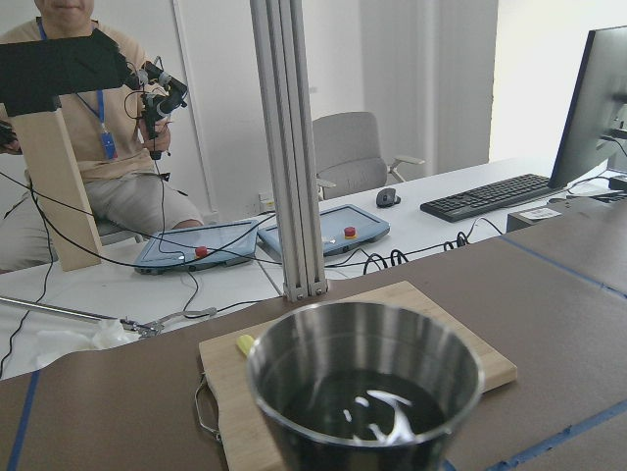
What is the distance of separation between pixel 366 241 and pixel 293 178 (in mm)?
537

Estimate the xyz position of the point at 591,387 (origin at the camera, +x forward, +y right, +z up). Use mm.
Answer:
(499, 305, -164)

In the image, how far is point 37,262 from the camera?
1.31 metres

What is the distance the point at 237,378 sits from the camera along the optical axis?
21.57 inches

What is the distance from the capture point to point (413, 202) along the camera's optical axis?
139.7 cm

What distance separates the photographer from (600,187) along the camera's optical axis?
1335mm

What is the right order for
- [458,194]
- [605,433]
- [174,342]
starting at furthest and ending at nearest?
[458,194], [174,342], [605,433]

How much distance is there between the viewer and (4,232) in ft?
4.31

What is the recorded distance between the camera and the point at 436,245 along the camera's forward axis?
1.10 meters

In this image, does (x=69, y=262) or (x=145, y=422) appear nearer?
(x=145, y=422)

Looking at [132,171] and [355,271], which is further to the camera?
[132,171]

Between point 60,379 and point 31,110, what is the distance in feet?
2.36

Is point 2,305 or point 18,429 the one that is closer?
point 18,429

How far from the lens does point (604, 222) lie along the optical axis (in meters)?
0.89

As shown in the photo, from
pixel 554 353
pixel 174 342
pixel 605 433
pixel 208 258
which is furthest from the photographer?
pixel 208 258

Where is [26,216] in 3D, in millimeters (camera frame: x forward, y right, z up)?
(1364, -862, 65)

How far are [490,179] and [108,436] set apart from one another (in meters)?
1.38

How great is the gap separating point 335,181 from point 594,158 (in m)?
1.35

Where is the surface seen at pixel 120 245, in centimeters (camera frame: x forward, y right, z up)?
(131.8, -55.8, -2.2)

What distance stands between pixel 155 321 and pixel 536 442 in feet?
2.29

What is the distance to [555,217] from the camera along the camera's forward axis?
3.316ft

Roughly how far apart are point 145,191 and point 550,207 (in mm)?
1191

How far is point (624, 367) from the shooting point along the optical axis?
1.714ft
